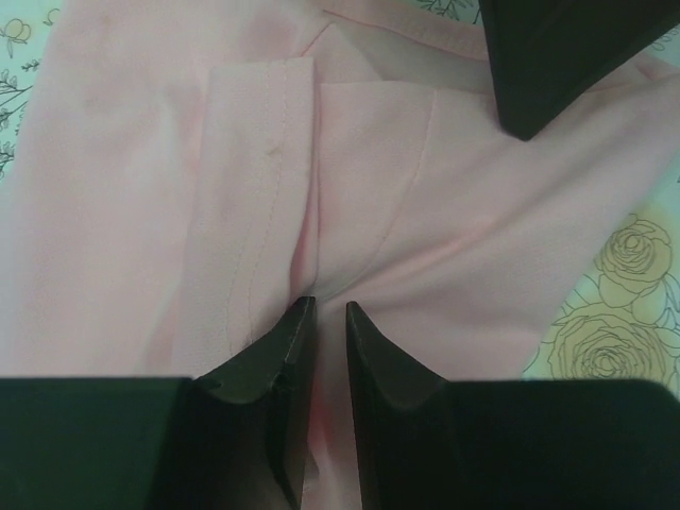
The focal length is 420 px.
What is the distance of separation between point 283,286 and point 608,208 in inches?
4.64

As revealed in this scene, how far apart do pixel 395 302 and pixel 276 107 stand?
0.083 metres

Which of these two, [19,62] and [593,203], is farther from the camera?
[19,62]

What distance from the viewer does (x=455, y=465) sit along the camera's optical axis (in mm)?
30

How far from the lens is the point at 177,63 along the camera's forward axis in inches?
6.68

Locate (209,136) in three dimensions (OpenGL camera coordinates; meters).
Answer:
(-0.045, 0.046, -0.155)

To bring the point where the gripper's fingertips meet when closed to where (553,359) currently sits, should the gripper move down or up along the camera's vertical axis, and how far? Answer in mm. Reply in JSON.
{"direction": "down", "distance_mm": 18}

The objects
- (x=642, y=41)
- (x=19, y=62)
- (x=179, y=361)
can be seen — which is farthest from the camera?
(x=19, y=62)

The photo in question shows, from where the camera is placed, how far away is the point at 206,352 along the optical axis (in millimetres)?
139

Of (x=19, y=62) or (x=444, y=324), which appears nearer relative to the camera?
(x=444, y=324)

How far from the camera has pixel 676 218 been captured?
0.489ft

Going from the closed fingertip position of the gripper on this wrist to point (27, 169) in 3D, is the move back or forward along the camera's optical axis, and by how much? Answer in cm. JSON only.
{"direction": "forward", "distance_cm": 2.0}

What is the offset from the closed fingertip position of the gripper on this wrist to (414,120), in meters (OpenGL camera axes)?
(0.033, 0.070, -0.006)

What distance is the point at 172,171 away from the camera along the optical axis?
0.161 metres

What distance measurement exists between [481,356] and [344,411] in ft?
0.173

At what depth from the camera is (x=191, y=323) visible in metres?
0.142

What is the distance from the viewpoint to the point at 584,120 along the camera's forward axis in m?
0.151

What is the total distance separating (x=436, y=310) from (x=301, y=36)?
0.118 meters

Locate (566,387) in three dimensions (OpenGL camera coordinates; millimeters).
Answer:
(19, -10, -33)

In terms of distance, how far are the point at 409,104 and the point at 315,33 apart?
0.158ft

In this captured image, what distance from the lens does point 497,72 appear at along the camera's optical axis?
0.132m

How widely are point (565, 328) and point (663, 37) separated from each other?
11.6 centimetres

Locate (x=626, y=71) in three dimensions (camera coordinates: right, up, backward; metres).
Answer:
(0.111, 0.071, -0.155)

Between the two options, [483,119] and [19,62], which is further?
[19,62]

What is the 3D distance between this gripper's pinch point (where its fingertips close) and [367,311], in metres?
0.014

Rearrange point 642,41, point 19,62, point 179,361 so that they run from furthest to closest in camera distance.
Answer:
1. point 19,62
2. point 179,361
3. point 642,41

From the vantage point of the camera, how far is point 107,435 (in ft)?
0.100
